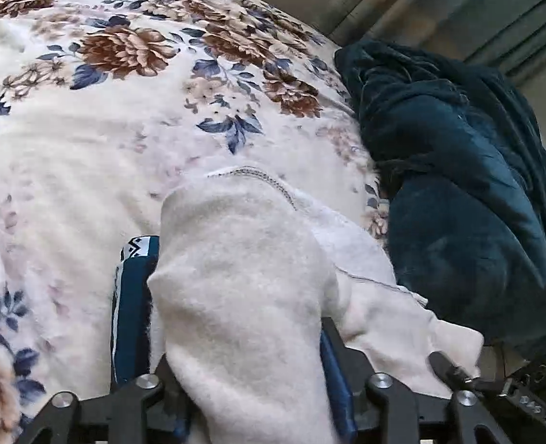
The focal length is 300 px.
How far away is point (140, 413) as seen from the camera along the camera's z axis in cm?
6.0

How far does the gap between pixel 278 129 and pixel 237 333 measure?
406 mm

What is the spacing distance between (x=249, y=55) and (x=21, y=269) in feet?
1.720

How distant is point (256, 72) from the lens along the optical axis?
0.495 meters

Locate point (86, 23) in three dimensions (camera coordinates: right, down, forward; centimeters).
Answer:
(-31.7, -36.0, 34.9)

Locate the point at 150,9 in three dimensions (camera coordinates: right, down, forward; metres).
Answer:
(-0.240, -0.443, 0.449)

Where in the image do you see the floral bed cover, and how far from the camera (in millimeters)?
(31, 147), 226 millimeters

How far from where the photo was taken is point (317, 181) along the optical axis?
0.437 meters

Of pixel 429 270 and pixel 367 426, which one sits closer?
pixel 367 426

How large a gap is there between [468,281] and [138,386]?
439 mm

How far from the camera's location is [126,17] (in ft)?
1.314

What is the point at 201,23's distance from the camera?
0.501 meters

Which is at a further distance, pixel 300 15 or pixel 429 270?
pixel 300 15

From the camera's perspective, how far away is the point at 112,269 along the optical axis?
0.747 ft

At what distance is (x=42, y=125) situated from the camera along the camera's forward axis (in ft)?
0.793

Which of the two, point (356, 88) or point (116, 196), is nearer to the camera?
point (116, 196)

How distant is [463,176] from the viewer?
0.396 metres

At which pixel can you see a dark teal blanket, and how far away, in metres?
(464, 190), 0.393 metres

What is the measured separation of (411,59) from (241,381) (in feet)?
2.281
